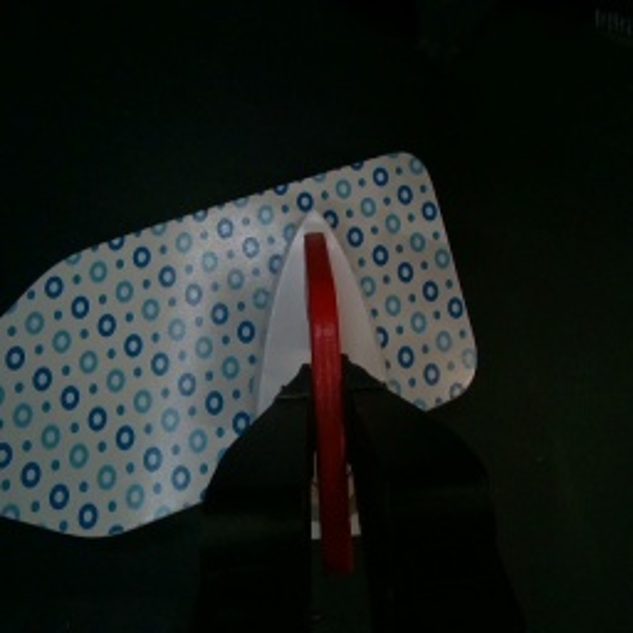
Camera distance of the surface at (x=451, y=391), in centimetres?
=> Approximately 21.9 centimetres.
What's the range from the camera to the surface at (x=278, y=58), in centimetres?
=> Approximately 24.5 centimetres.
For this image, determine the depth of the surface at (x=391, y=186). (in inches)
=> Approximately 9.1 inches.
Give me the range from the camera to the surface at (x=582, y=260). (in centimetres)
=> Approximately 25.0 centimetres.
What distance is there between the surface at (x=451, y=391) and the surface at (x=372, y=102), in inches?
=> Approximately 5.7 inches.
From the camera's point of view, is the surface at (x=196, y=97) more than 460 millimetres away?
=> No.
